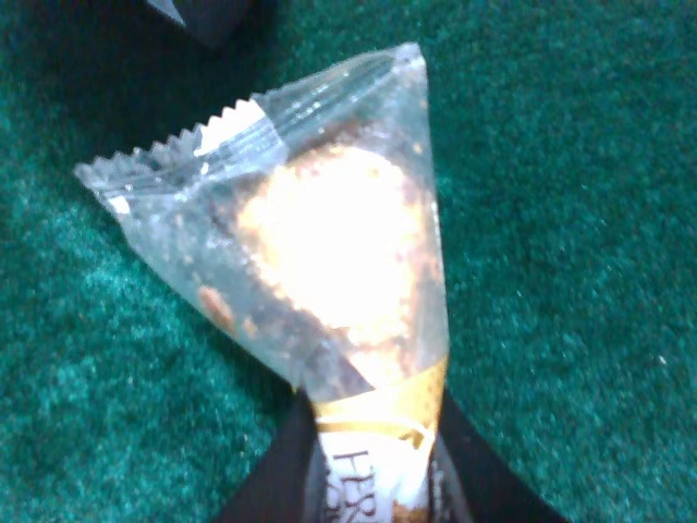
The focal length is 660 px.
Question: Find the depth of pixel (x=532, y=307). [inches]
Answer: 8

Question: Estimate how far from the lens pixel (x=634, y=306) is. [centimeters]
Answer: 20

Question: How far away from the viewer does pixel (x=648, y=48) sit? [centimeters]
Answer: 19

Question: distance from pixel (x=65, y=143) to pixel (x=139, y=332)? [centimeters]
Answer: 5

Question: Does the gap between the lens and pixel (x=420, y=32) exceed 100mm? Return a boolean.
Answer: True

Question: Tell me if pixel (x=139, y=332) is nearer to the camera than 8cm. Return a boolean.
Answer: False

